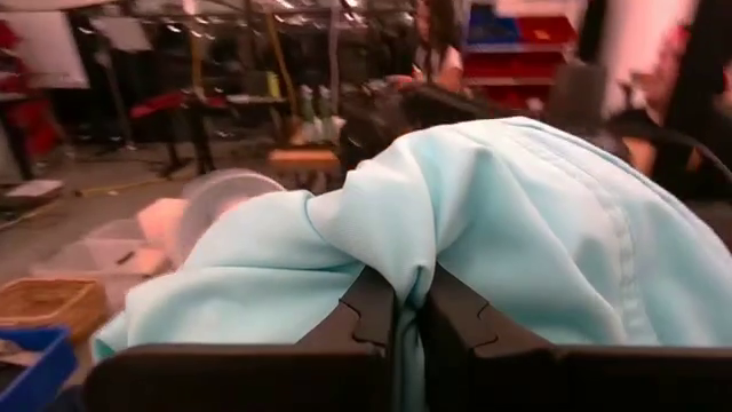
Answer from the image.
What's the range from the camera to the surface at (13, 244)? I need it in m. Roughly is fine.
2.59 m.
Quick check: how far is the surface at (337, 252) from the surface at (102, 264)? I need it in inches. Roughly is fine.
106 in.
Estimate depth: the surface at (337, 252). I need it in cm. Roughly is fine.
10 cm.
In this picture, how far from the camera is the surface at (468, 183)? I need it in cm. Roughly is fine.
10 cm.
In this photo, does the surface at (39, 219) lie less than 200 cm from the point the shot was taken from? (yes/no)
No.
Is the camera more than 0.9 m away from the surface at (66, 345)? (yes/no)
Yes.
